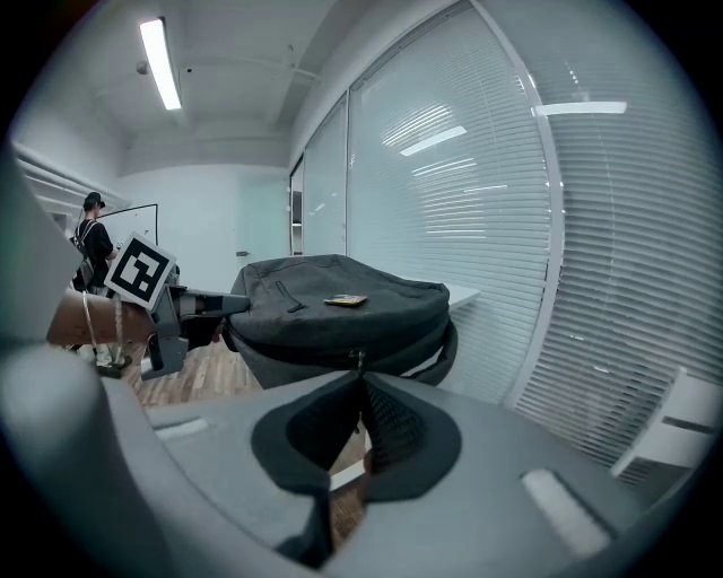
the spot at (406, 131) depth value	64.9 centimeters
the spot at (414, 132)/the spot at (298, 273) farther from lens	the spot at (414, 132)
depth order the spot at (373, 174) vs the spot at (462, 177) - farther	the spot at (373, 174)
